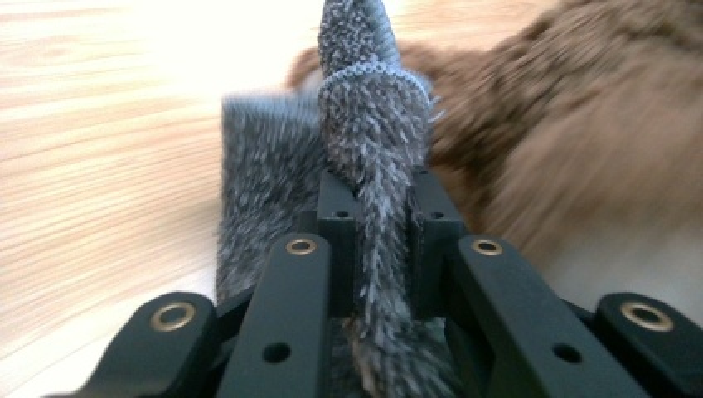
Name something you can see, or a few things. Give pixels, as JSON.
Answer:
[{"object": "bear", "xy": [582, 108]}]

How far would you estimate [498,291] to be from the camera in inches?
2.47

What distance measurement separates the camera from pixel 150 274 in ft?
0.493

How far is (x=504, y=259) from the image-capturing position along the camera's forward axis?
72mm

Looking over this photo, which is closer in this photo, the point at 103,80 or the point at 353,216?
the point at 353,216

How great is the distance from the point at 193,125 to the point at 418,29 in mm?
205

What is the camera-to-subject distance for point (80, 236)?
152 mm

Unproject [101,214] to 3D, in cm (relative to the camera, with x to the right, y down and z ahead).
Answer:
(-11.1, 0.7, 15.9)

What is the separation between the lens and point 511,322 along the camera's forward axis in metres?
0.055

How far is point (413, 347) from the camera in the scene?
0.263ft

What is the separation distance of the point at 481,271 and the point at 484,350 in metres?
0.015

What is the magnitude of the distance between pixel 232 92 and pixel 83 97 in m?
0.077

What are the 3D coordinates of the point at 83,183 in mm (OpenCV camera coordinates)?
(-124, -7, 165)

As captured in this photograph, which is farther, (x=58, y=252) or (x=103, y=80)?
(x=103, y=80)

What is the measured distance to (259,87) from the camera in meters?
0.223

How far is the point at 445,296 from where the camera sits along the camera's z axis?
0.272ft

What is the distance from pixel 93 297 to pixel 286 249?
11.2cm

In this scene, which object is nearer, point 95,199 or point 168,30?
point 95,199
